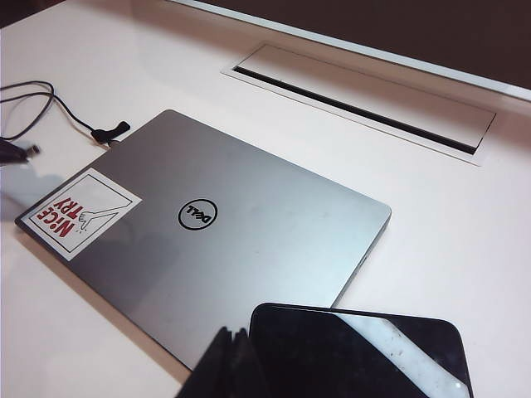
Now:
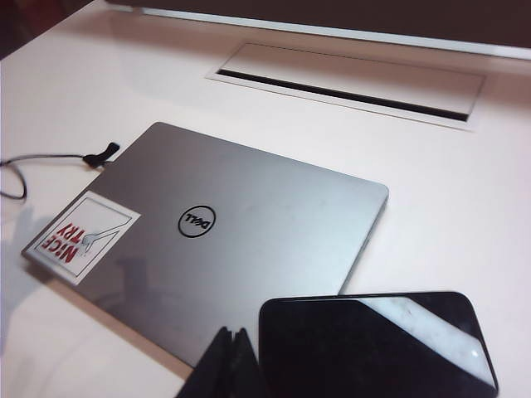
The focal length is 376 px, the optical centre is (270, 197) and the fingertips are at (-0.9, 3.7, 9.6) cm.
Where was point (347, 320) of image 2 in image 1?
[337, 335]
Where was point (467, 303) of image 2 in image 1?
[456, 335]
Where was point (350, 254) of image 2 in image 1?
[347, 269]
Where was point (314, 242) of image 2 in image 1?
[312, 252]
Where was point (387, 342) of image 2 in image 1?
[373, 363]
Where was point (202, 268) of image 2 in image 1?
[199, 262]
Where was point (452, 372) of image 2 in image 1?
out of view
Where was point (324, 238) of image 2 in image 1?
[323, 250]
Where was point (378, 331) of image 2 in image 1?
[365, 351]
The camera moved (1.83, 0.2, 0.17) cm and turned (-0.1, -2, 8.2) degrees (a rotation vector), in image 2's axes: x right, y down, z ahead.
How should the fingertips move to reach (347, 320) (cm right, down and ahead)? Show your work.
Same point in image 1: (337, 335)
Lens distortion: small
With the camera's turn undone = (337, 335) rotated by (0.1, 2, -8.2) degrees = (370, 323)
Shift in x = 370 - 347 = 23 px
Pixels from centre = 370 - 270 = 100 px
Depth = (focal length * move right - pixels from centre * move ahead) / shift = (376 * 1.83 - 100 * 0.17) / 23 = (688.08 - 17) / 23 = 671.08 / 23 = 29.2 cm
Right of the camera = (x - centre x) * depth / focal length = (347 - 270) * 29.2 / 376 = 6.0 cm
Down from the camera = (y - centre y) * depth / focal length = (320 - 197) * 29.2 / 376 = 9.6 cm
From the fingertips = (right, down, depth) - fingertips = (6.0, 9.6, 29.2) - (-0.9, 3.7, 9.6) = (6.9, 5.9, 19.6) cm
Between the fingers? no
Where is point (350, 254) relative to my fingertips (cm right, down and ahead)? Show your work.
Same point in image 1: (347, 269)
Lens distortion: small
With the camera's turn undone = (347, 269) rotated by (0.1, 2, -8.2) degrees = (370, 256)
Shift in x = 370 - 350 = 20 px
Pixels from centre = 370 - 270 = 100 px
Depth = (focal length * move right - pixels from centre * move ahead) / shift = (376 * 1.83 - 100 * 0.17) / 20 = (688.08 - 17) / 20 = 671.08 / 20 = 33.6 cm
Right of the camera = (x - centre x) * depth / focal length = (350 - 270) * 33.6 / 376 = 7.1 cm
Down from the camera = (y - centre y) * depth / focal length = (254 - 197) * 33.6 / 376 = 5.1 cm
From the fingertips = (right, down, depth) - fingertips = (7.1, 5.1, 33.6) - (-0.9, 3.7, 9.6) = (8.0, 1.4, 24.0) cm
Between the fingers? no
